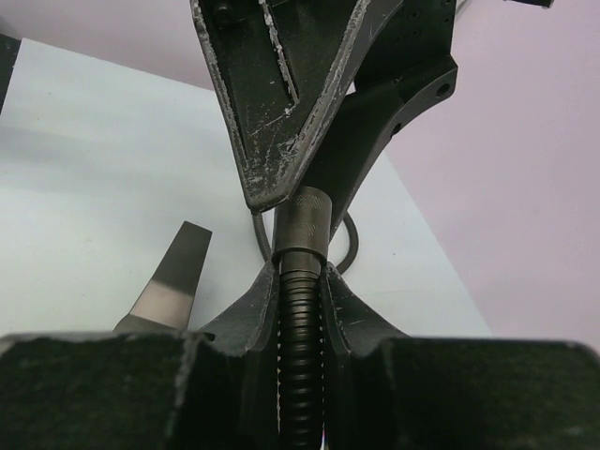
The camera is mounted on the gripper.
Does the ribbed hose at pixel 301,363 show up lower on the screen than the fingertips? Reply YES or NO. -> YES
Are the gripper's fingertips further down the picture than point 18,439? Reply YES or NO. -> NO
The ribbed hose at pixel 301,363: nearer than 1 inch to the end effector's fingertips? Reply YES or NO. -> NO
